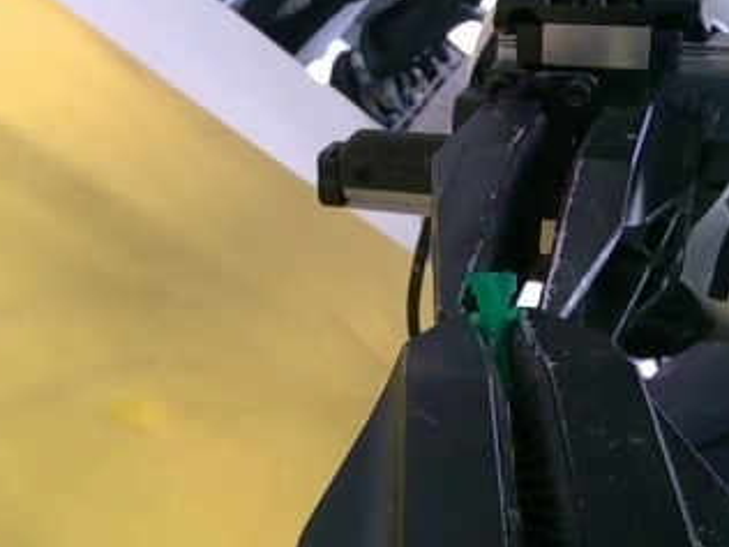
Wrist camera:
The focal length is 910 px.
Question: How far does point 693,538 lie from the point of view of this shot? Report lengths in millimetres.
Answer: About 63 mm.

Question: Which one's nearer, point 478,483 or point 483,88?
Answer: Point 478,483.

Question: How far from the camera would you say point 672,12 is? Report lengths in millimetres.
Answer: About 162 mm.

